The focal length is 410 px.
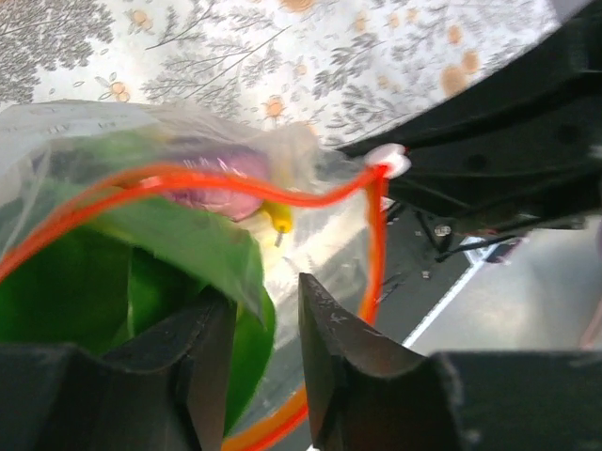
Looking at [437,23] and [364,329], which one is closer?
[364,329]

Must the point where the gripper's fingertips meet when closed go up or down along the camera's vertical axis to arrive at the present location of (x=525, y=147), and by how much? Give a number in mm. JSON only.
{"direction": "up", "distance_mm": 49}

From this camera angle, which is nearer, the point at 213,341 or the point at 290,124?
the point at 213,341

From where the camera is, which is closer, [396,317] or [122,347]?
[122,347]

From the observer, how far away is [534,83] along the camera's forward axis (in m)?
0.15

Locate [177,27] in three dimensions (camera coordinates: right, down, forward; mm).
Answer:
(-103, -164, 328)

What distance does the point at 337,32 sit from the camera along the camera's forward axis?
0.41m

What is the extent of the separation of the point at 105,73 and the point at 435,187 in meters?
0.26

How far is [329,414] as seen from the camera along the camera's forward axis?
2.59 inches

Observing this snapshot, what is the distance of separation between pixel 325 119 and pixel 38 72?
247 mm

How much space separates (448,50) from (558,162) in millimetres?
392

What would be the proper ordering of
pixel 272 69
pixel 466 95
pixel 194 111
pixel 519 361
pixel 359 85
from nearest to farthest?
pixel 519 361 < pixel 466 95 < pixel 194 111 < pixel 272 69 < pixel 359 85

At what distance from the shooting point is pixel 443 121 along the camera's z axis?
178mm

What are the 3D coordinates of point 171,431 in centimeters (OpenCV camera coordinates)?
(-2.0, 3.2, 6.0)

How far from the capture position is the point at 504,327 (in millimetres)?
540

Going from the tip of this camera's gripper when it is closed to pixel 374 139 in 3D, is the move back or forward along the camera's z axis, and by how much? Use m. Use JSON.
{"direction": "forward", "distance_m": 0.047}

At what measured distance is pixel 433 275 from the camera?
0.47 metres

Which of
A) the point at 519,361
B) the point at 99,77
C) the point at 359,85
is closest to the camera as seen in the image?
the point at 519,361

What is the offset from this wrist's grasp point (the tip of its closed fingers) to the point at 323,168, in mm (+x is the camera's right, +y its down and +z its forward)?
(24, -49, 59)

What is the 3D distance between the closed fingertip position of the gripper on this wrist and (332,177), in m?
0.07

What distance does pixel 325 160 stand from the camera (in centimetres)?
21.0

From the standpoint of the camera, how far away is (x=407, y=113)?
1.491 ft

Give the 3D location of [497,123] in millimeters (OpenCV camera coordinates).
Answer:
(78, -41, 167)

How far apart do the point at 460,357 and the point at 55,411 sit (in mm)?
33

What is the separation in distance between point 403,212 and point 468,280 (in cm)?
13.2

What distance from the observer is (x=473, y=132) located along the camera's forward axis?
0.17 meters

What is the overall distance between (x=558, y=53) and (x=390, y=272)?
0.31 metres
